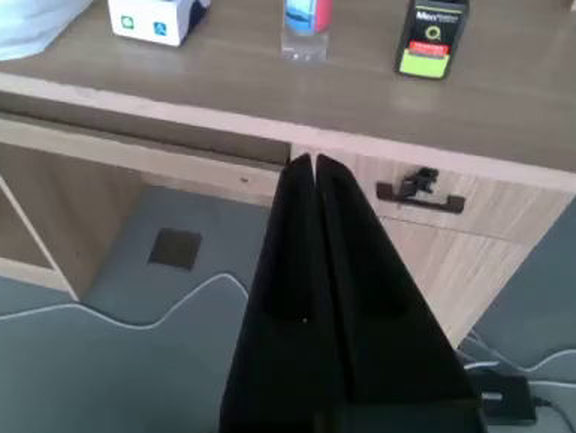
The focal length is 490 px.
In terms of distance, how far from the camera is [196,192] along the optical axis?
4.301 ft

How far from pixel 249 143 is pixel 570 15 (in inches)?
19.56

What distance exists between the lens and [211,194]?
1305mm

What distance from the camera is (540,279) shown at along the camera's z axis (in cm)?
129.5

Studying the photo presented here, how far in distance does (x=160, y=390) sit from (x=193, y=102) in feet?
2.31

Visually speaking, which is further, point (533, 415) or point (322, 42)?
point (533, 415)

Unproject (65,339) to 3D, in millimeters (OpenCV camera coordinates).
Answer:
(-500, 275, 1084)

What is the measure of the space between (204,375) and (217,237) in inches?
13.40

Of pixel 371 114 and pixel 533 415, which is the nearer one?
pixel 371 114

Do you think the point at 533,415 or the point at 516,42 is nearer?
the point at 516,42

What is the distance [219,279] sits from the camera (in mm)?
1170

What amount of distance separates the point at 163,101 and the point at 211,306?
0.67 meters

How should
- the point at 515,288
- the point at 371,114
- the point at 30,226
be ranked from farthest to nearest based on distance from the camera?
1. the point at 515,288
2. the point at 30,226
3. the point at 371,114

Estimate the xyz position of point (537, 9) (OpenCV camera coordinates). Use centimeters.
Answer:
(36.0, -29.8, 69.8)

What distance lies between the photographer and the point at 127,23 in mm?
592

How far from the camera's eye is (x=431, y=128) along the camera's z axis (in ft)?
1.81

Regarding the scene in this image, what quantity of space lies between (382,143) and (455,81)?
0.495 ft

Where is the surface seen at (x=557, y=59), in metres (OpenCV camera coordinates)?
(0.352, -0.206, 0.637)

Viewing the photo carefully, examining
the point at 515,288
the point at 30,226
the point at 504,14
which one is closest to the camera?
the point at 504,14

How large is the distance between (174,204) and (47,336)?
1.430ft

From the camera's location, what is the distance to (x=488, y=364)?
45.72 inches

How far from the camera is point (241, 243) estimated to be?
4.018 feet

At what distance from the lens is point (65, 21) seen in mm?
605
